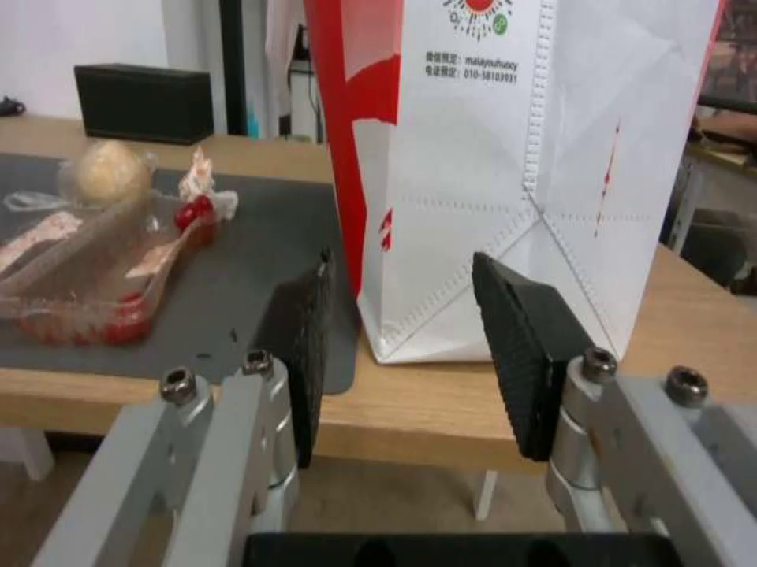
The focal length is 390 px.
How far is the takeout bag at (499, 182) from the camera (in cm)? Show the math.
Physical size ≈ 24.4 cm
Edge pixels: (335, 182), (673, 182)
Apparent size = 673 - 335 = 338 px
Distance = focal length · physical size / apparent size = 390 · 24.4 / 338 = 28.2 cm
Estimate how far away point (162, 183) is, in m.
0.558
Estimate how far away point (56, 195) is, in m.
0.466
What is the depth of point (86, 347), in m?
0.281
